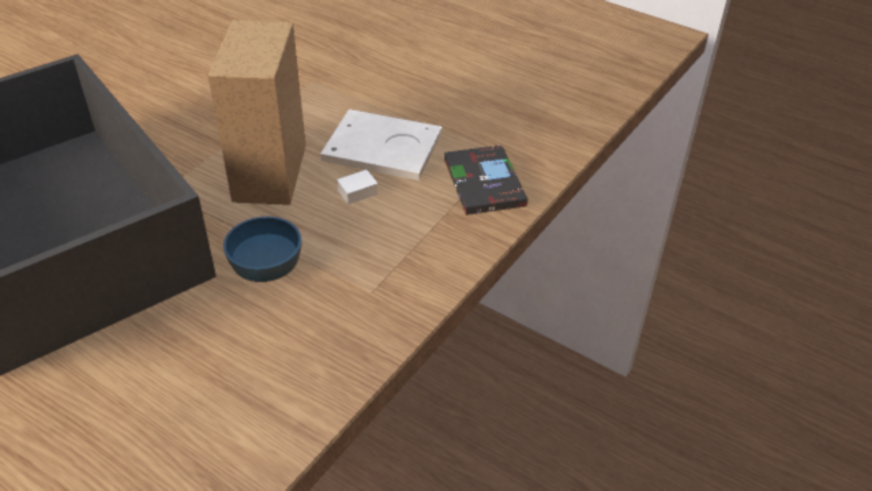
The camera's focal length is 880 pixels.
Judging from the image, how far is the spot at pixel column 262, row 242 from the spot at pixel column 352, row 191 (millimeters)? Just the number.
102
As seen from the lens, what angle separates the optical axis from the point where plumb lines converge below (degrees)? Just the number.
47
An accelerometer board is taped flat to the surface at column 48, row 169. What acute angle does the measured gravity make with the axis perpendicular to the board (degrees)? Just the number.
0
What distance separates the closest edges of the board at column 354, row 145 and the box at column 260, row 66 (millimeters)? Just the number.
20
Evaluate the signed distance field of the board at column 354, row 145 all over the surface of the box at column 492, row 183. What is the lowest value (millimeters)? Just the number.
15
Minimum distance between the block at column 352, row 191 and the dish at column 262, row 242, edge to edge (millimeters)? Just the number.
70
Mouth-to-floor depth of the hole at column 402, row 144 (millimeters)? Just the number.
4
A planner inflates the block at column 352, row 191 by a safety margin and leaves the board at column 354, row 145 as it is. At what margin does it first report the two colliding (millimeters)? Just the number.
17
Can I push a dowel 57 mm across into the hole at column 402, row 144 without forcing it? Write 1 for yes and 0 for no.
0
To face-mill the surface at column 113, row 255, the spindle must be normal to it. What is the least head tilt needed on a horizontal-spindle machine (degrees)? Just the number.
0
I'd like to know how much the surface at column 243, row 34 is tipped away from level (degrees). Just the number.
0
